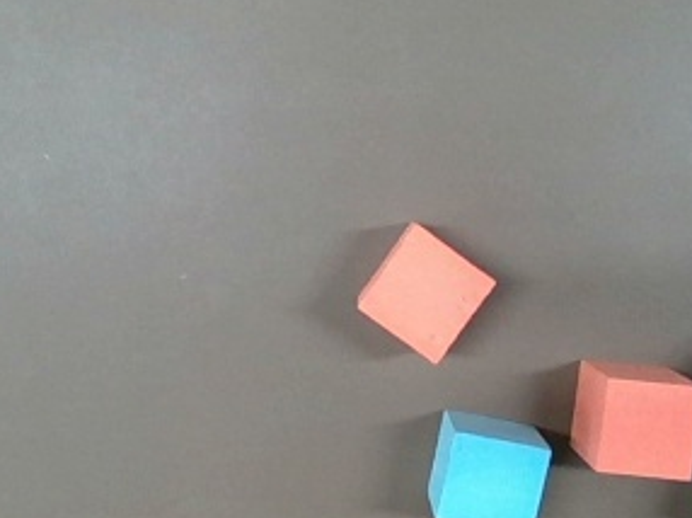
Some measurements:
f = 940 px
If y increases upward from the bottom of the image, is the y of the light blue block @ (492, 463) minus the y of the orange block @ (427, 289) negative or positive?
negative
If this photo were printed as a transparency, would the light blue block @ (492, 463) appear on the left or right when viewed face-down?
left
Taking the top-left corner as the origin, which would have the minimum y pixel coordinate, the light blue block @ (492, 463) or the orange block @ (427, 289)?
the orange block
